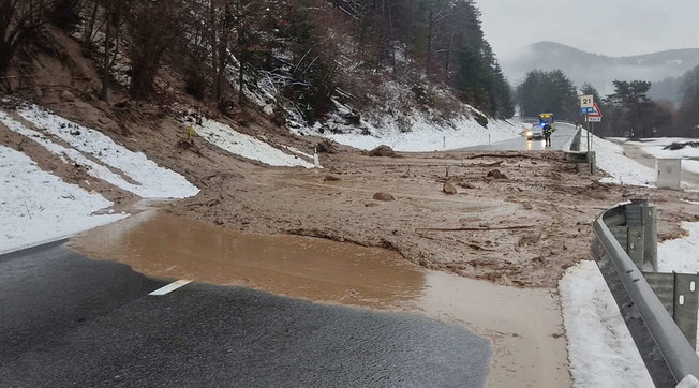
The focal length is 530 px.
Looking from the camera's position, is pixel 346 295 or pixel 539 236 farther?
pixel 539 236

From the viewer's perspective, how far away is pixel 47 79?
56.2 feet

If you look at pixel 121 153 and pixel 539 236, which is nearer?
pixel 539 236

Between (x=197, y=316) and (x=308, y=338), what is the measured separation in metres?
1.17

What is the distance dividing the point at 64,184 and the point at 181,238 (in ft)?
15.3

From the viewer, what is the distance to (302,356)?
4.16 meters

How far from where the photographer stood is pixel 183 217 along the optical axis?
33.2 feet

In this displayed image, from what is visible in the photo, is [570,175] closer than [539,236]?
No

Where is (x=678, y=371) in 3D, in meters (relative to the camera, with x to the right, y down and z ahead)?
(1.48, 0.80, 2.38)

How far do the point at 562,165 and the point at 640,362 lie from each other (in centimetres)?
1877

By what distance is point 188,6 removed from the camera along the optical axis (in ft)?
79.8

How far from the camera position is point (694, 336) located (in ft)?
12.3

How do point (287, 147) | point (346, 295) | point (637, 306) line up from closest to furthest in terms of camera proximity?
point (637, 306)
point (346, 295)
point (287, 147)

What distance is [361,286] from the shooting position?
20.0ft

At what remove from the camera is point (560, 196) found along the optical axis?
13.4m

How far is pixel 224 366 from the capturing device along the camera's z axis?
13.1 feet

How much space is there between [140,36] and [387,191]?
44.4 feet

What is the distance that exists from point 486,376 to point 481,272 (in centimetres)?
287

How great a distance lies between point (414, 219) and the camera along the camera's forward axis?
10.0m

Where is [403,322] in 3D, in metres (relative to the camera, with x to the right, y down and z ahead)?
(0.51, 1.21, 4.99)

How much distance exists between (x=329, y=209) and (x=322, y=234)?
2429 millimetres

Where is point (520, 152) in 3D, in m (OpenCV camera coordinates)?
(8.72, -2.10, 27.02)

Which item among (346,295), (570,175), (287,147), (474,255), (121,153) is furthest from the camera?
(287,147)
